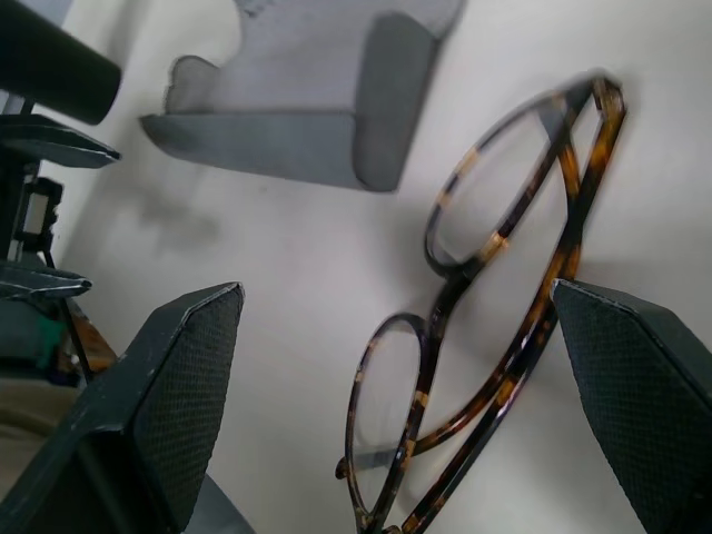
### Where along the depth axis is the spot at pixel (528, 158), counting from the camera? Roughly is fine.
12 centimetres

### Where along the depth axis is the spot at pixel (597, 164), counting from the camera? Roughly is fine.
11 centimetres

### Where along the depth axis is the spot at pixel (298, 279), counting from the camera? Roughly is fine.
17 centimetres

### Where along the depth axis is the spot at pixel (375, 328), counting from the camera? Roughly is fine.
15 centimetres

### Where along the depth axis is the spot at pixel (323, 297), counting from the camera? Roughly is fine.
16 centimetres

